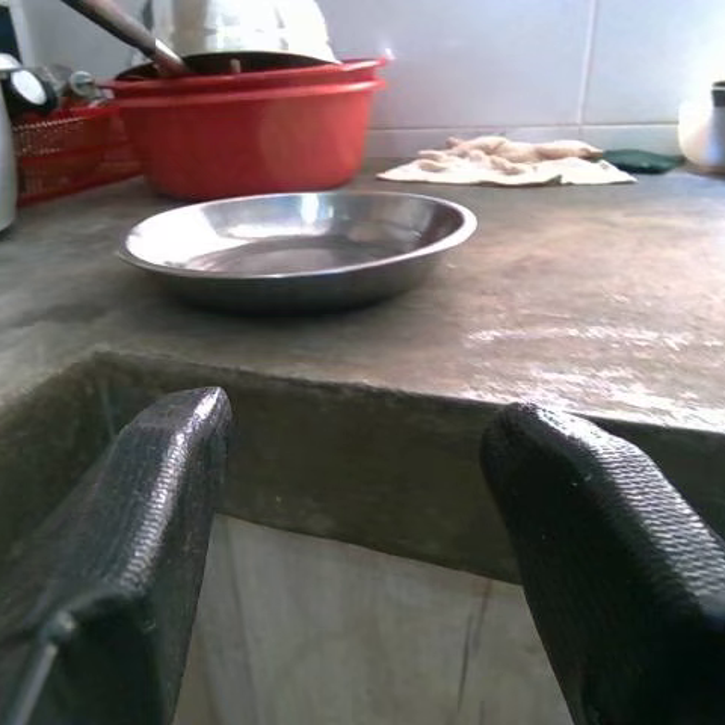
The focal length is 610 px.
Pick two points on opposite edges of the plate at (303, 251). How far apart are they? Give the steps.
True size ≈ 15.8 cm
Edges: (126, 260), (462, 244)
Apparent size = √((462 - 126)² + (260 - 244)²) = 336 px
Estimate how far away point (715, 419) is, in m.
0.186
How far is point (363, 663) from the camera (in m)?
0.331
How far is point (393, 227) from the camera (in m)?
0.372
